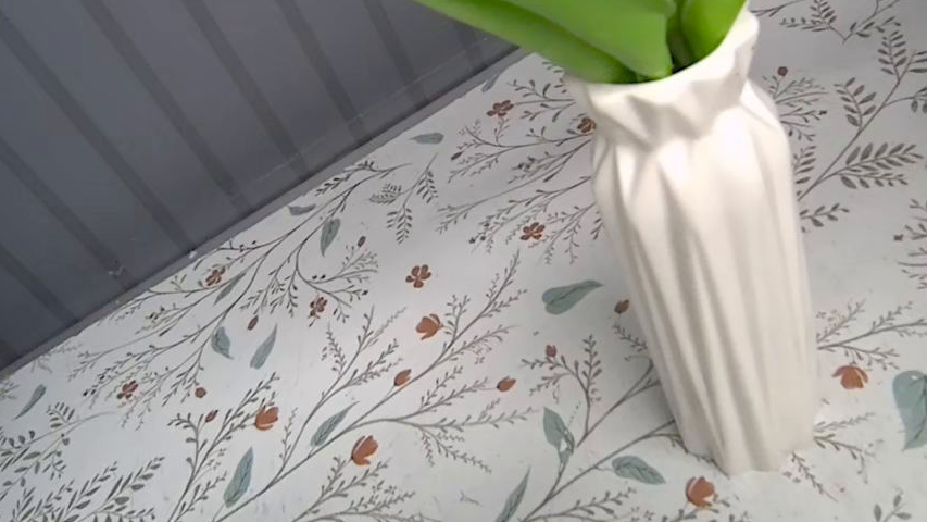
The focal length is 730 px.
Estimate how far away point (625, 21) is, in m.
0.170
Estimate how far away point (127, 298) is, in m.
0.564
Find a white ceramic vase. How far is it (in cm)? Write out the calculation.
Location: (694, 158)
Edges: (628, 274), (797, 230)
Apparent size = sqrt((797 - 628)^2 + (274 - 230)^2) = 175 px
Physical size: about 5.1 cm
Depth = focal length * physical size / apparent size = 730 * 5.1 / 175 = 21.3 cm
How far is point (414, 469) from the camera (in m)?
0.355
